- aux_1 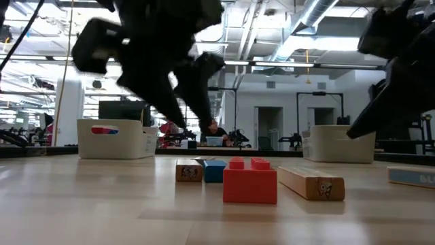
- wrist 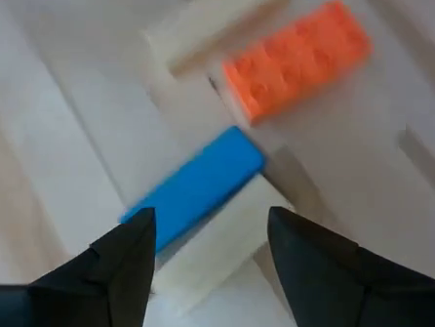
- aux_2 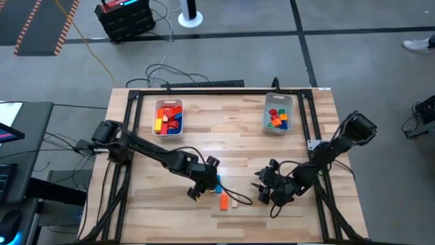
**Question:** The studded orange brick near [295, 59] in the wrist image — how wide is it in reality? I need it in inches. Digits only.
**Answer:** 1.4

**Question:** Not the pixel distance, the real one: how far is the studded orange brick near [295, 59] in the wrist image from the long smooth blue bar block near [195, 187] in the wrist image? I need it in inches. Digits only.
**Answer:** 3.1

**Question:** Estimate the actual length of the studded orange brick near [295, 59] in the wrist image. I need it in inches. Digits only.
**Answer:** 2.7

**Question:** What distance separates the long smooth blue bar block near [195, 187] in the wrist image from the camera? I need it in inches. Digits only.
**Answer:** 6.1

